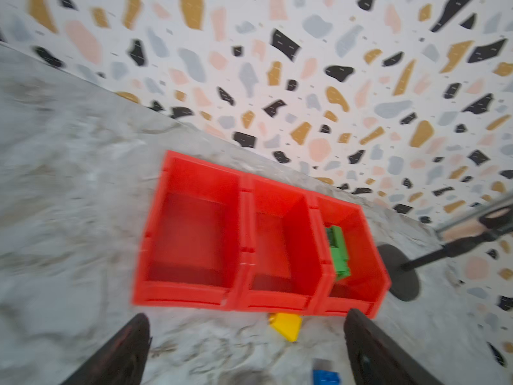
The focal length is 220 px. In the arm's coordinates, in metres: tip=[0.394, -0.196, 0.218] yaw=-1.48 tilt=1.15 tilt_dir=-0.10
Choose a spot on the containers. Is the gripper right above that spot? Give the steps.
Containers: at (189, 293)
Going straight down, the gripper lands at: (172, 360)
Offset right in the picture ≈ 0.001 m
Offset up in the picture ≈ 0.059 m
Picture right, in the arm's axes = (cos(yaw), sin(yaw)) = (cos(-1.48), sin(-1.48)) = (0.091, -0.996)
Picture up, in the arm's axes = (-sin(yaw), cos(yaw)) = (0.996, 0.091)
Move = offset right × picture right + offset up × picture up = 0.001 × (0.091, -0.996) + 0.059 × (0.996, 0.091) = (0.059, 0.004) m
Target = tip + move = (0.394, -0.196) + (0.059, 0.004) = (0.453, -0.192) m
Distance to move = √(0.059² + 0.004²) = 0.059 m
Lined up (within 0.02 m)? 0.059 ≥ 0.02, so no
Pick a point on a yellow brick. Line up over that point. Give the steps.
Yellow brick: at (287, 326)
Going straight down, the gripper lands at: (172, 360)
Offset right in the picture ≈ 0.148 m
Offset up in the picture ≈ 0.039 m
Picture right, in the arm's axes = (cos(yaw), sin(yaw)) = (cos(-1.48), sin(-1.48)) = (0.091, -0.996)
Picture up, in the arm's axes = (-sin(yaw), cos(yaw)) = (0.996, 0.091)
Move = offset right × picture right + offset up × picture up = 0.148 × (0.091, -0.996) + 0.039 × (0.996, 0.091) = (0.052, -0.144) m
Target = tip + move = (0.394, -0.196) + (0.052, -0.144) = (0.446, -0.340) m
Distance to move = √(0.052² + (-0.144)²) = 0.153 m
Lined up before moving (within 0.02 m)? 0.153 ≥ 0.02, so no
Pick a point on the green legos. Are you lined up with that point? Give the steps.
Green legos: at (339, 253)
Going straight down, the gripper lands at: (172, 360)
Offset right in the picture ≈ 0.240 m
Offset up in the picture ≈ 0.141 m
Picture right, in the arm's axes = (cos(yaw), sin(yaw)) = (cos(-1.48), sin(-1.48)) = (0.091, -0.996)
Picture up, in the arm's axes = (-sin(yaw), cos(yaw)) = (0.996, 0.091)
Move = offset right × picture right + offset up × picture up = 0.240 × (0.091, -0.996) + 0.141 × (0.996, 0.091) = (0.162, -0.226) m
Target = tip + move = (0.394, -0.196) + (0.162, -0.226) = (0.556, -0.422) m
Distance to move = √(0.162² + (-0.226)²) = 0.278 m
Lined up (within 0.02 m)? 0.278 ≥ 0.02, so no
